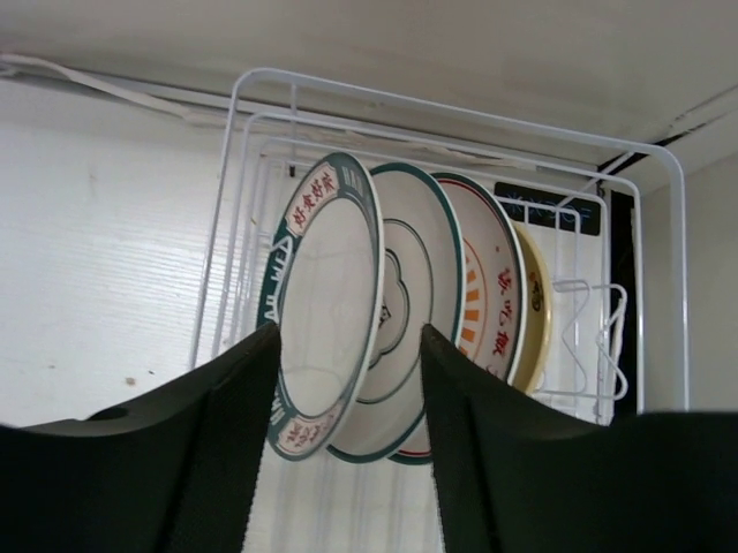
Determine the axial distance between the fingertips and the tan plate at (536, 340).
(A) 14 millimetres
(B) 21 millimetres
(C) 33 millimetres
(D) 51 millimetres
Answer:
D
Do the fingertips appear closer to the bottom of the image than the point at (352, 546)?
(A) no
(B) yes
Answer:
A
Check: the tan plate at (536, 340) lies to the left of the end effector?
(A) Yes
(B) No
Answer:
B
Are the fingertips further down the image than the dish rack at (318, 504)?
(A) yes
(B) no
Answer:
B
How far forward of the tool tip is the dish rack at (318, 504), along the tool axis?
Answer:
5 millimetres
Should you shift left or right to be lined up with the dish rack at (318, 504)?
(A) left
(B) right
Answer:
A
